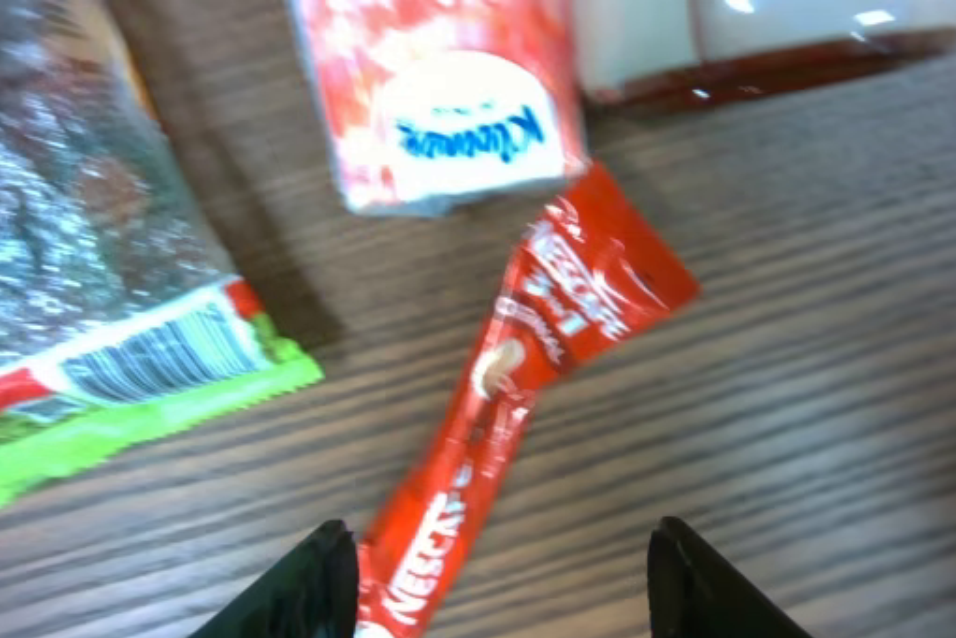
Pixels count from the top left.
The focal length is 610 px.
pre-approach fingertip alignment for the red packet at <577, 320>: Right 1.7cm, up 1.3cm
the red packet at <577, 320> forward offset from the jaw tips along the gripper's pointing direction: 6.1cm
